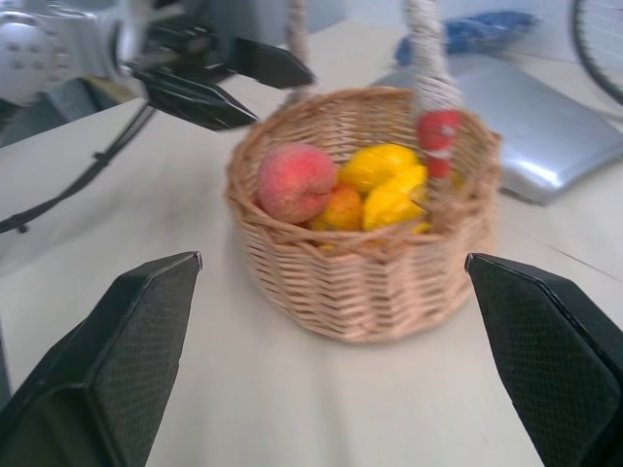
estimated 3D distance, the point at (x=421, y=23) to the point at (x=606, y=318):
15.2 cm
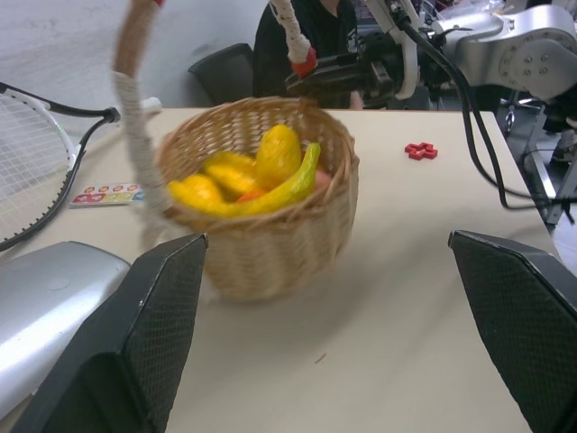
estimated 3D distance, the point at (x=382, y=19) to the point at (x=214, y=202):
21.0 cm
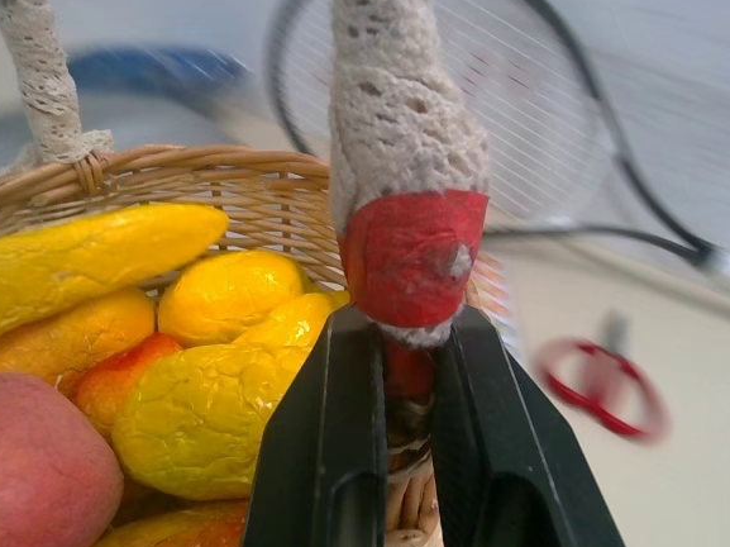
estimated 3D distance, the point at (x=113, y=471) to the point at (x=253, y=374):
5.2 cm
